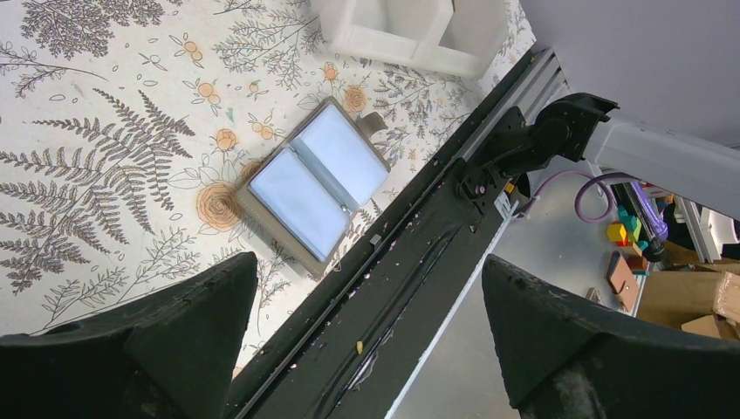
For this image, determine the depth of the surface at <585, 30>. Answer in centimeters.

66.4 centimeters

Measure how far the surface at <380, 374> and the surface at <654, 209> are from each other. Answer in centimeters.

83.5 centimeters

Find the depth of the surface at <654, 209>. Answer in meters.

0.872 meters

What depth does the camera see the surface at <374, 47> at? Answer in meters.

0.385 meters

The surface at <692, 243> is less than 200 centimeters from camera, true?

Yes

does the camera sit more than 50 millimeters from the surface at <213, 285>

Yes

